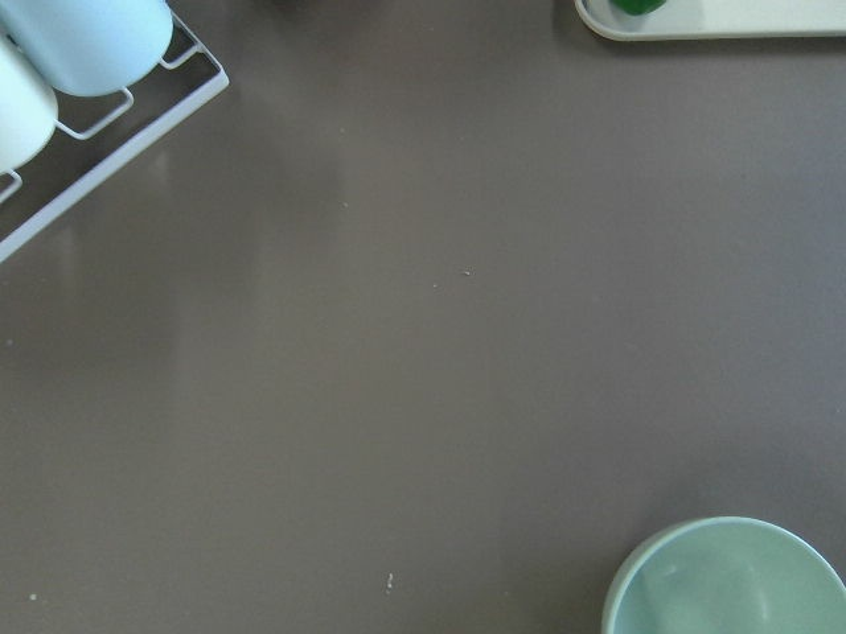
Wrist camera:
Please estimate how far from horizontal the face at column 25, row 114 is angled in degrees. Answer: 81
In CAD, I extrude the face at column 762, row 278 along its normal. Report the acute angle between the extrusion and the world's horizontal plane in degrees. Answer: 90
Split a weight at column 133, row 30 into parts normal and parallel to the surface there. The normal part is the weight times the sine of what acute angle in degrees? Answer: 17
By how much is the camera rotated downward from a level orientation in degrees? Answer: 81
